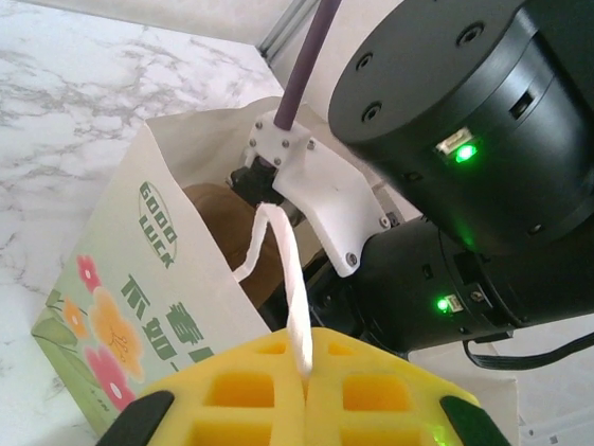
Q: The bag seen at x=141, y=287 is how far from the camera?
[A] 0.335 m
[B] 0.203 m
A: [B]
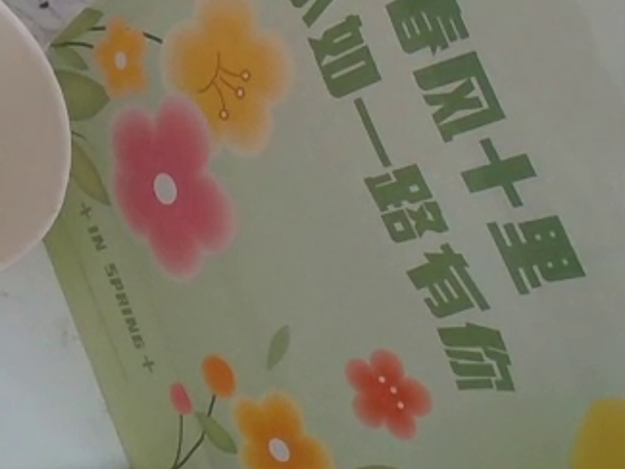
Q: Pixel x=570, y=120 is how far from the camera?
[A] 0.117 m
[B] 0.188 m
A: [B]
